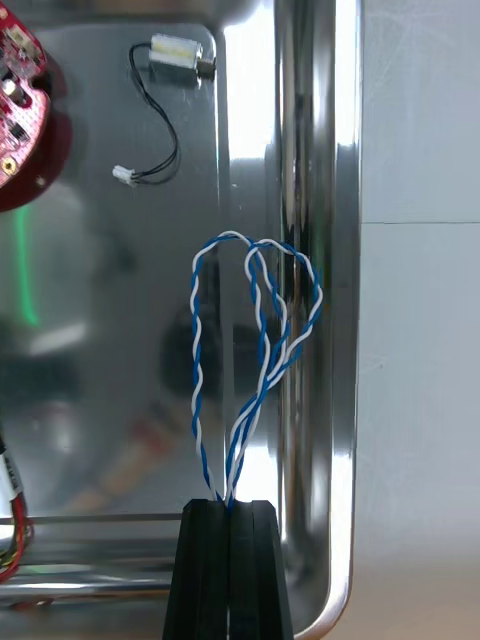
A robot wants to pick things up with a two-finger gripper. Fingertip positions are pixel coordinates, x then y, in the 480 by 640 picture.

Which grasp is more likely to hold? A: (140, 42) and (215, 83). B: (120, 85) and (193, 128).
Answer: A

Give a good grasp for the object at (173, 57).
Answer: [[171, 101], [181, 23]]

